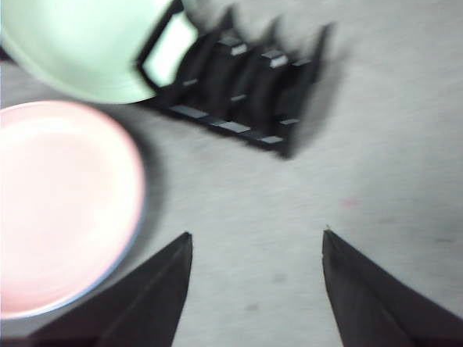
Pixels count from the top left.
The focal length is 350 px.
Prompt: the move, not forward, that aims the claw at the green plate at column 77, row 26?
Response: left: 6.8 inches, up: 2.6 inches

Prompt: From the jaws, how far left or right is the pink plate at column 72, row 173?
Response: left: 7.3 inches

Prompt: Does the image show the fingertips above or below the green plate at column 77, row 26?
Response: below

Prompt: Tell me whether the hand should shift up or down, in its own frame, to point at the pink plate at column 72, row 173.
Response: down

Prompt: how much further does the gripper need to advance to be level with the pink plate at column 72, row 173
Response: 8.9 inches

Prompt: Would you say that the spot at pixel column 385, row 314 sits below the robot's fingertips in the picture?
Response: yes

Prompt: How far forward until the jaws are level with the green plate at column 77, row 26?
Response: 10.2 inches

